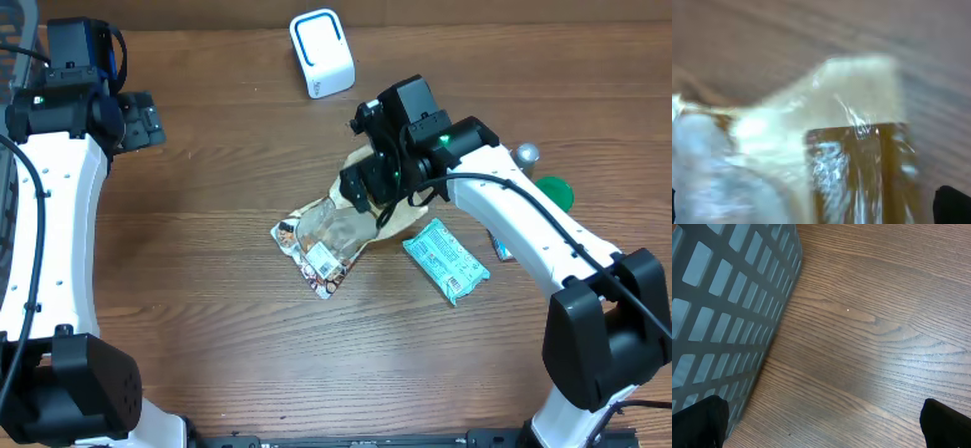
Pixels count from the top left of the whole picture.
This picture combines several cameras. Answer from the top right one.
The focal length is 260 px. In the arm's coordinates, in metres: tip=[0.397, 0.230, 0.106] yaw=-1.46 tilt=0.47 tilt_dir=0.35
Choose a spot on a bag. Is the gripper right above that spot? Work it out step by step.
Bag: at (797, 161)
Going straight down, the gripper lands at: (827, 151)
Error right in the image ≈ -0.024 m
Error up in the image ≈ -0.008 m
Image right, in the arm's axes = (cos(yaw), sin(yaw)) = (cos(-1.46), sin(-1.46)) = (0.111, -0.994)
Image up, in the arm's axes = (-sin(yaw), cos(yaw)) = (0.994, 0.111)
Move = error right × image right + error up × image up = -0.024 × (0.111, -0.994) + (-0.008) × (0.994, 0.111) = (-0.011, 0.023) m
Goal = tip + move = (0.397, 0.230) + (-0.011, 0.023) = (0.386, 0.253) m
Distance to move = √((-0.011)² + 0.023²) = 0.025 m
Lined up (within 0.02 m)? 0.025 ≥ 0.02, so no
